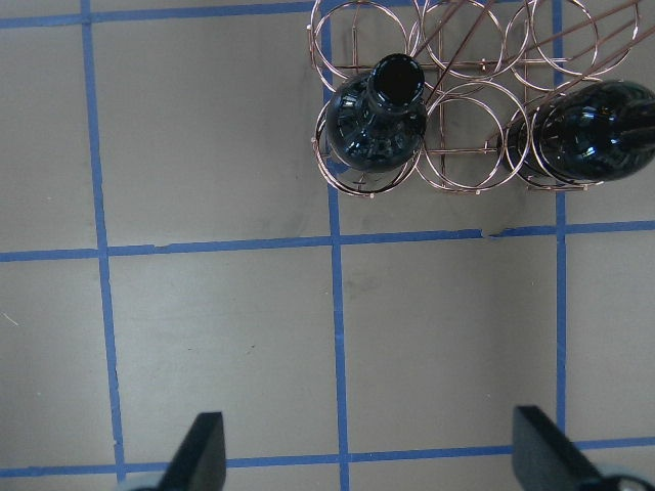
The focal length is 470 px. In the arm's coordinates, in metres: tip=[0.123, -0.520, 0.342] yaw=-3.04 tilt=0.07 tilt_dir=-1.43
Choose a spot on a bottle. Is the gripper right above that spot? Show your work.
Bottle: at (376, 109)
Going straight down, the gripper lands at: (343, 292)
Offset right in the image ≈ 0.014 m
Offset up in the image ≈ 0.128 m
Image right, in the arm's axes = (cos(yaw), sin(yaw)) = (cos(-3.04), sin(-3.04)) = (-0.995, -0.101)
Image up, in the arm's axes = (-sin(yaw), cos(yaw)) = (0.101, -0.995)
Move = offset right * image right + offset up * image up = 0.014 * (-0.995, -0.101) + 0.128 * (0.101, -0.995) = (-0.001, -0.129) m
Goal = tip + move = (0.123, -0.520) + (-0.001, -0.129) = (0.122, -0.649) m
Length of the move = sqrt((-0.001)^2 + (-0.129)^2) = 0.129 m
Lined up (within 0.02 m)? 0.129 >= 0.02, so no
